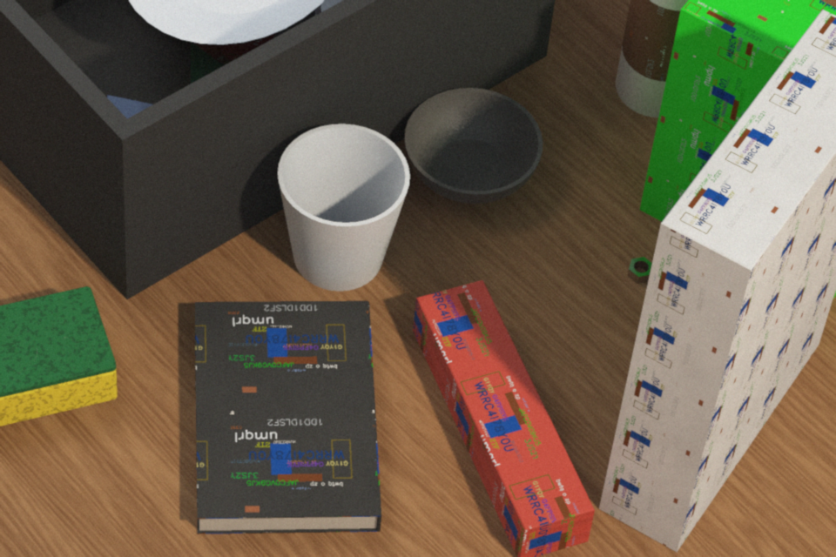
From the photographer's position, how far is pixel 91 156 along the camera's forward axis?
6.052 feet

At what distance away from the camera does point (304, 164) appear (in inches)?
75.64

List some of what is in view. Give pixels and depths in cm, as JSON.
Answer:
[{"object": "bowl", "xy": [473, 144], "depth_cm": 202.2}, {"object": "cup", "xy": [341, 192], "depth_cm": 195.4}]

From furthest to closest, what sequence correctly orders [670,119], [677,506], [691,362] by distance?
[670,119]
[677,506]
[691,362]

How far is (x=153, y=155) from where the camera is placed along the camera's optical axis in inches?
71.81

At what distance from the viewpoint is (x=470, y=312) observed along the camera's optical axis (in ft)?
6.192

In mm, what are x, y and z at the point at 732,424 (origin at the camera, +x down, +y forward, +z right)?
(92, 1783, 199)

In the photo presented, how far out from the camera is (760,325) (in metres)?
1.700

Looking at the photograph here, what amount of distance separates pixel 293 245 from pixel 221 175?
0.240ft

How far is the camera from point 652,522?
182.1 centimetres

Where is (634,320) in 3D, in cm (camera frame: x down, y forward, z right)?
(2.9, 194.1, 14.9)

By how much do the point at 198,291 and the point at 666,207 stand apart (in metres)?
0.335

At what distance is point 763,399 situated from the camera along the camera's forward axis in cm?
184.2

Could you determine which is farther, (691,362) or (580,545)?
(580,545)

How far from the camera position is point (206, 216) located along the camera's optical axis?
1919 mm

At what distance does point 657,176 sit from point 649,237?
48 mm

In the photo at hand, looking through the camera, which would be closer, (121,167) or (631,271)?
(121,167)

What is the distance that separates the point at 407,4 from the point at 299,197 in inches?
6.01
